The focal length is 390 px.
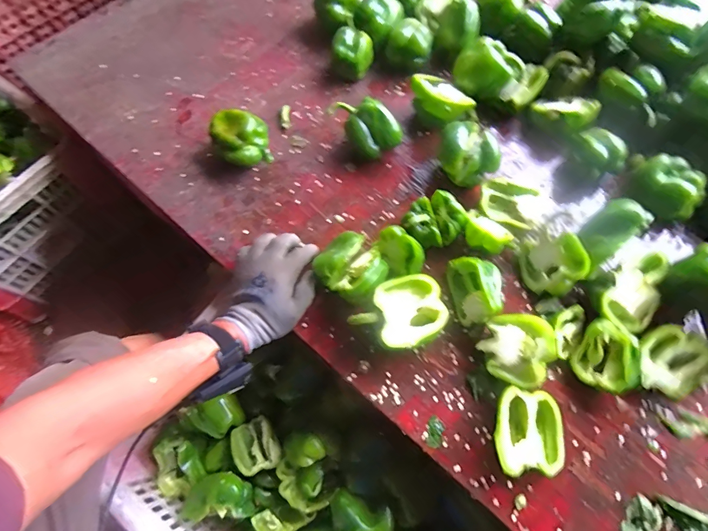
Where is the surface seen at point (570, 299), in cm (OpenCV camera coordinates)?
(26.5, 4.2, 47.6)

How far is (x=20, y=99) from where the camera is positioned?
2.690ft

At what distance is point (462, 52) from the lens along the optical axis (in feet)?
2.06

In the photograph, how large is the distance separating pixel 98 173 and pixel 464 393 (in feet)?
2.56

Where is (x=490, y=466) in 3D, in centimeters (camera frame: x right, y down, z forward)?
(15.0, 22.0, 42.6)

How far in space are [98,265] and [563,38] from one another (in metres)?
1.00

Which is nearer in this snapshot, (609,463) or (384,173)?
(609,463)

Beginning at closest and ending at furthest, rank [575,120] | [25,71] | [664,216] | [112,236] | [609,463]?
[609,463] → [664,216] → [575,120] → [25,71] → [112,236]

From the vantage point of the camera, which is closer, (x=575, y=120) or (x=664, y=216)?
(x=664, y=216)

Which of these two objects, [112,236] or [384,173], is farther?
[112,236]

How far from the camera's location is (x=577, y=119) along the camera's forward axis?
55.6 cm

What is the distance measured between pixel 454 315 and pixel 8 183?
0.79 meters

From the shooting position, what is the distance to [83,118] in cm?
64.4

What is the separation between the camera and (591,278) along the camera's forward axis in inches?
18.58

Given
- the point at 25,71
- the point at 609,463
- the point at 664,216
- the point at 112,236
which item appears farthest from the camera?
the point at 112,236

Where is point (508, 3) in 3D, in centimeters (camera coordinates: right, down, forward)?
(23.9, -40.5, 60.2)

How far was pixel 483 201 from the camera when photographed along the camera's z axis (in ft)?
1.75

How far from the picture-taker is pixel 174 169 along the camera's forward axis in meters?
0.60

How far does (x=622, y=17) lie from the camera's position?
54.8 cm

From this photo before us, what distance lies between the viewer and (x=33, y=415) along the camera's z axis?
284mm

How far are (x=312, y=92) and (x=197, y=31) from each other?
0.32 meters

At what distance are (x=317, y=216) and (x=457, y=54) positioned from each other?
1.184 ft

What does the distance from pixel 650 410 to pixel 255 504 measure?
521mm
